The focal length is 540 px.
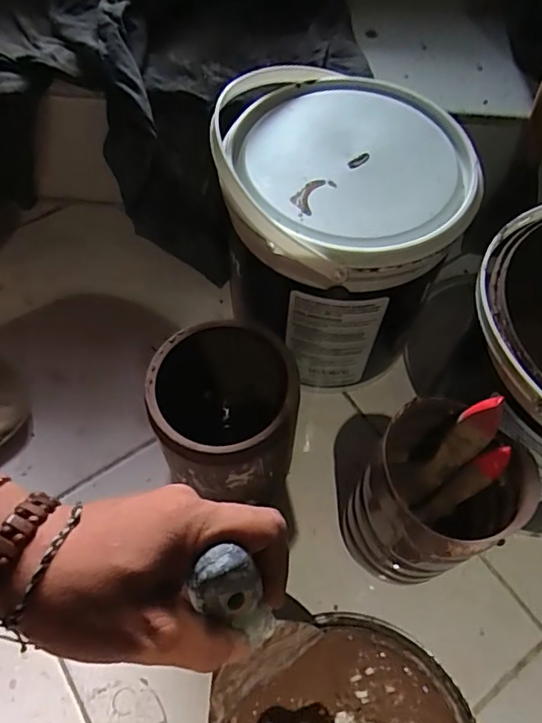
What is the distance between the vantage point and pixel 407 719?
0.369m

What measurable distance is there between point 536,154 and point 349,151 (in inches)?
9.37

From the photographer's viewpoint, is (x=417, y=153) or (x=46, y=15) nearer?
(x=417, y=153)

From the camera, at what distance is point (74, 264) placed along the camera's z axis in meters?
0.586

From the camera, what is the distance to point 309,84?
16.96 inches

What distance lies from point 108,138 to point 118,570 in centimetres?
42.7

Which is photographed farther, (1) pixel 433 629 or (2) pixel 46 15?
(2) pixel 46 15

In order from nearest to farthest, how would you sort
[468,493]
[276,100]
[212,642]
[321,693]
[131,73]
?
[212,642], [468,493], [321,693], [276,100], [131,73]

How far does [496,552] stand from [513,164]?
36.2 cm

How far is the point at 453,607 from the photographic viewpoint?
41.5 centimetres

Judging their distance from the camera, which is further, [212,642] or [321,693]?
[321,693]

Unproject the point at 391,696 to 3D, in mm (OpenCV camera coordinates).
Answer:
(84, 233, 376)

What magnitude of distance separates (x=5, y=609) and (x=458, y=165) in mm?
375

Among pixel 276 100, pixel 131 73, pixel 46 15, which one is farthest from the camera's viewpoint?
pixel 46 15

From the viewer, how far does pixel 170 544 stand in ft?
0.714

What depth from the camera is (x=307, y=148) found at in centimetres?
39.2

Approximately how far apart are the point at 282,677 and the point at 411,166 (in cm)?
36.9

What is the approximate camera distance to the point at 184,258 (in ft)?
1.902

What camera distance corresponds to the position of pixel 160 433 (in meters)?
0.333

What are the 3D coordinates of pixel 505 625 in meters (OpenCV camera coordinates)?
(0.179, 0.201, 0.410)

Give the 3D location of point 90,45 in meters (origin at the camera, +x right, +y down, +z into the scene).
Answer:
(-0.171, -0.298, 0.510)

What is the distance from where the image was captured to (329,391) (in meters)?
0.501

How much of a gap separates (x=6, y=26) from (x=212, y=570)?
60.5 centimetres
